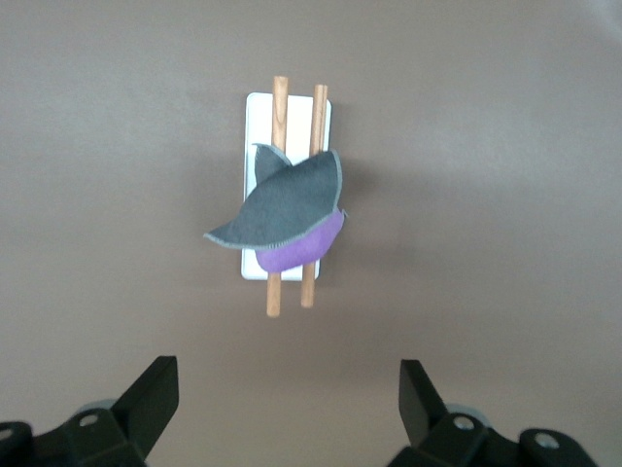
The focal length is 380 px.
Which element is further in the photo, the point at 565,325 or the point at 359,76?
the point at 565,325

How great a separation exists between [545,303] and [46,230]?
0.72 meters

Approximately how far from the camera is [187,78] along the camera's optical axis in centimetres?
45.4

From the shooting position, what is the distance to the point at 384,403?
589 mm

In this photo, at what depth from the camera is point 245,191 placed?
0.49 metres

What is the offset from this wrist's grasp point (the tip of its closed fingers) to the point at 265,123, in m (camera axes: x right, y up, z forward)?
(-0.051, 0.207, 0.311)

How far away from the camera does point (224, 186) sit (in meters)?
0.49

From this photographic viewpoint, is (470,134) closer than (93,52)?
No

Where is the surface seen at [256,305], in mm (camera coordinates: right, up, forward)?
(-81, -96, 528)

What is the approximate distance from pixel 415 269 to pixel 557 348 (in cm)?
29.2

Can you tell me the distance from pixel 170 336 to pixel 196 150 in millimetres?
256

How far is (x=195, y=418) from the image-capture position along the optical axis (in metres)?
0.55

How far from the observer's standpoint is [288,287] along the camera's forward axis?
20.82 inches

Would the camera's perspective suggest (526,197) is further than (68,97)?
Yes

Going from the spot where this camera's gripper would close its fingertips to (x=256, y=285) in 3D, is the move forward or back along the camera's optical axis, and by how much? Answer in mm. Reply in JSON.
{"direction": "forward", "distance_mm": 358}

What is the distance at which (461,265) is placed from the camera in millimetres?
555

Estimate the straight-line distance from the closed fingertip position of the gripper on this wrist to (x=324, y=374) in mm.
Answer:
425

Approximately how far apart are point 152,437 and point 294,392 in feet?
1.53

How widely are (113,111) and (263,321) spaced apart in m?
0.33

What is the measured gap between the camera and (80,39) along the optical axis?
431 millimetres

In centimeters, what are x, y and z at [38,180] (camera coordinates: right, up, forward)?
(-33.6, 7.0, 45.5)

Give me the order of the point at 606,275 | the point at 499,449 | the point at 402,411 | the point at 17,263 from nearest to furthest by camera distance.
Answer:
the point at 499,449 → the point at 402,411 → the point at 17,263 → the point at 606,275

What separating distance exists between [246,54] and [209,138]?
11.1cm

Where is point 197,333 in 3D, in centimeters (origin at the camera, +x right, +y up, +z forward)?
(-16.2, -13.3, 52.5)

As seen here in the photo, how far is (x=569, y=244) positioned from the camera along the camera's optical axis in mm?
572

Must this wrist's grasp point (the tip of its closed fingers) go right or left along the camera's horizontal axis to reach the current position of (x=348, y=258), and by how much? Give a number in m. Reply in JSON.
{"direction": "right", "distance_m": 0.058}

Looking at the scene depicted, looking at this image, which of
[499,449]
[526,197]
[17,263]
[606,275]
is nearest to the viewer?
[499,449]
